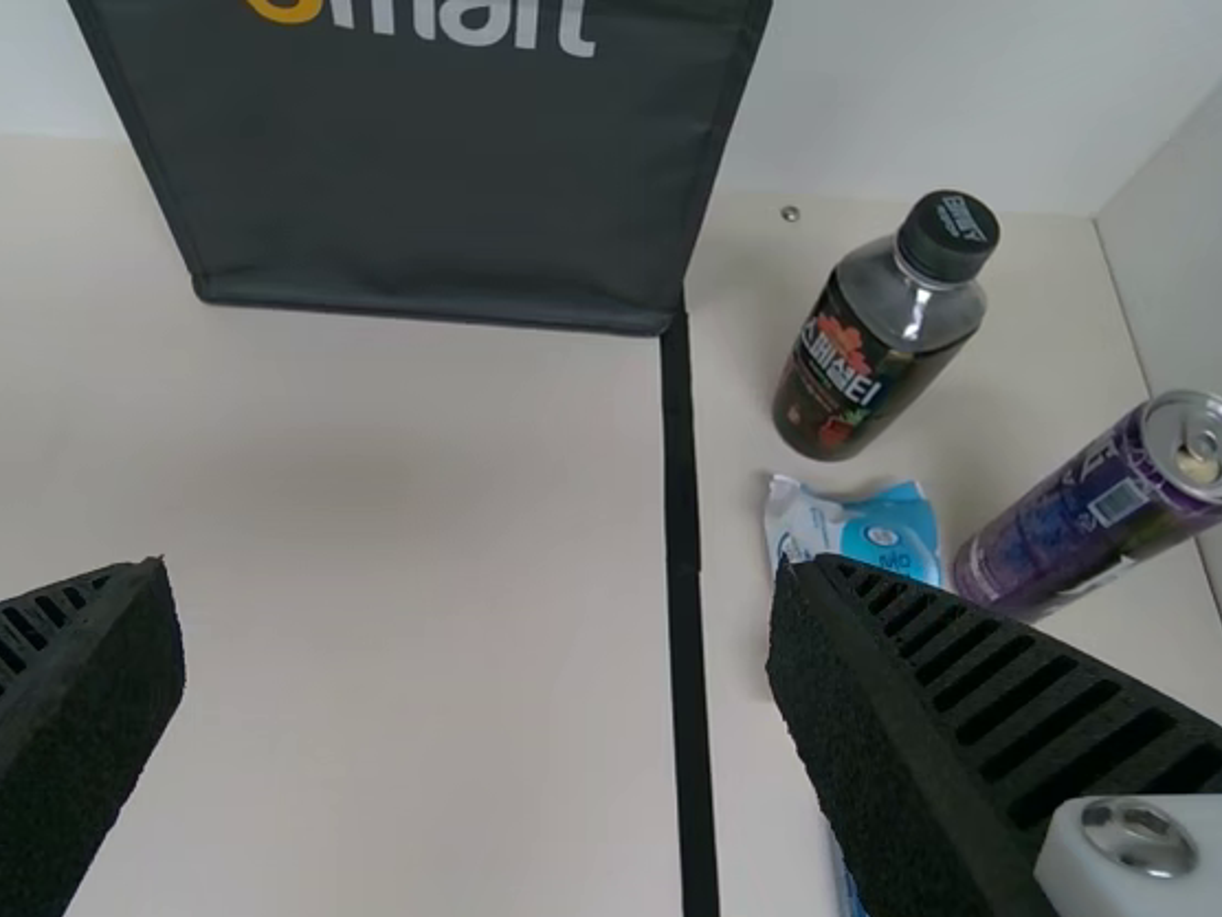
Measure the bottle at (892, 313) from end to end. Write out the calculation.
Real span ≈ 16.1 cm
Endpoints: (783, 434), (988, 208)
Apparent span = √((988 − 783)² + (434 − 208)²) = 305 px
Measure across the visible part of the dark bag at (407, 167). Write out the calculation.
Real span ≈ 28.4 cm
Endpoints: (146, 167), (715, 167)
Apparent span = 715 − 146 = 569 px
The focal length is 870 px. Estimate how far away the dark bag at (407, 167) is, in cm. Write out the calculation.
Depth = focal length × real span / apparent span = 870 × 28.4 / 569 = 43.4 cm
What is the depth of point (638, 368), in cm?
52.7
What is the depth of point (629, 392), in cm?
51.9
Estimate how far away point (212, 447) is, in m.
0.480
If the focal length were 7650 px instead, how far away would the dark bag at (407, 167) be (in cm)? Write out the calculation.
Depth = focal length × real span / apparent span = 7650 × 28.4 / 569 = 381.8 cm
